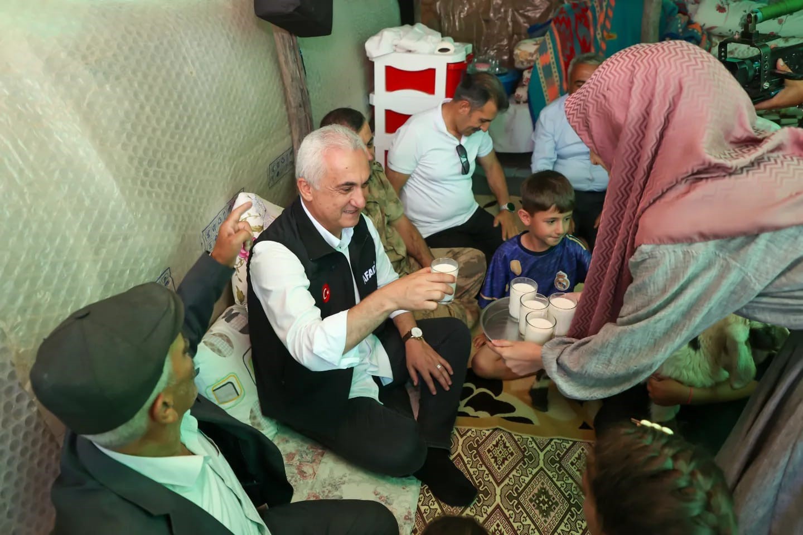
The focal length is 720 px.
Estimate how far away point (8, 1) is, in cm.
139.5
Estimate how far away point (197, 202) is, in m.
1.791
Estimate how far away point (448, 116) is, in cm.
239.0
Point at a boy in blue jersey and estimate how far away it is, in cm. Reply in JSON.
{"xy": [534, 261], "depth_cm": 206.3}
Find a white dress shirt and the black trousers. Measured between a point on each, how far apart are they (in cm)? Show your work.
White dress shirt: pixel (306, 319), depth ~ 149.4 cm
Black trousers: pixel (394, 412), depth ~ 176.1 cm
Difference across the image ~ 30.8 cm
Depth difference = 176.1 - 149.4 = 26.7 cm
Total distance = sqrt(difference across the image**2 + depth difference**2) = sqrt(30.8**2 + 26.7**2) = 40.8 cm
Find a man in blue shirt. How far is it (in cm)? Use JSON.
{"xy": [572, 152], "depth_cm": 258.4}
